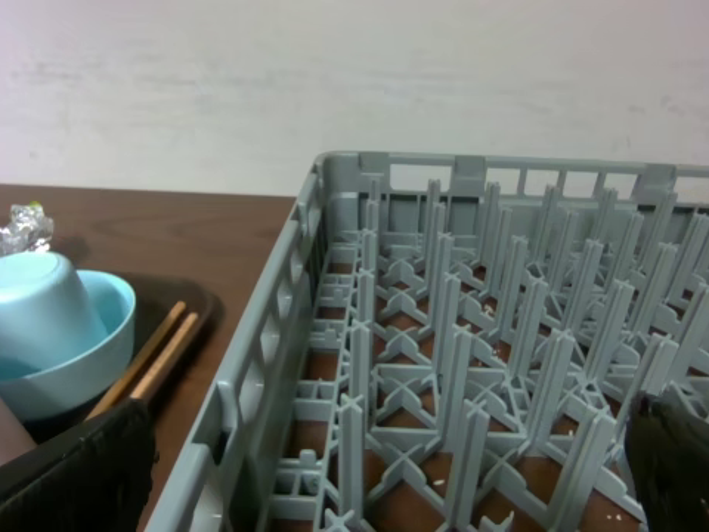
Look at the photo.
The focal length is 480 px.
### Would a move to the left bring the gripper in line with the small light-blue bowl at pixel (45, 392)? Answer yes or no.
yes

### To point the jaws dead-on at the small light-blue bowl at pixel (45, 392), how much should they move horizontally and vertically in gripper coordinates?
left: 19.6 centimetres, then down: 11.2 centimetres

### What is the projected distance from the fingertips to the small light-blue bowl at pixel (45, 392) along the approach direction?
about 14.8 centimetres

